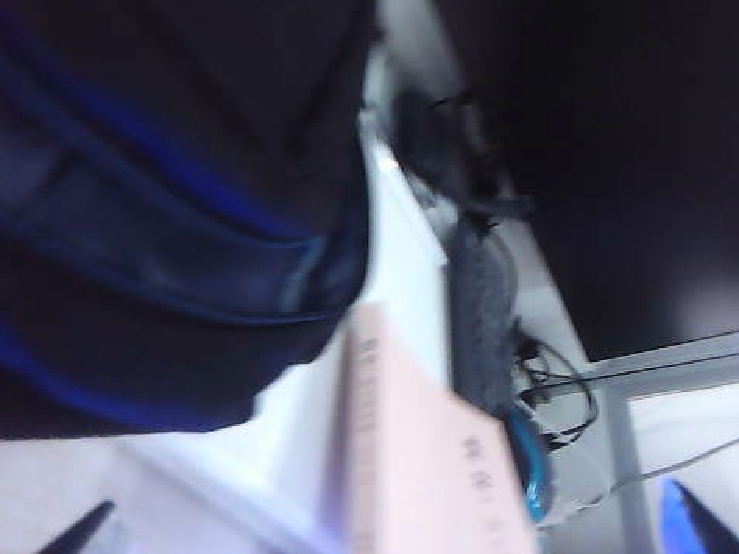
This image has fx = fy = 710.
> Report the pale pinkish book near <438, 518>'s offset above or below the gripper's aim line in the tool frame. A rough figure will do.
down 23 cm
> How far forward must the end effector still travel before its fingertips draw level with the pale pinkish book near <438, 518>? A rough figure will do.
18 cm
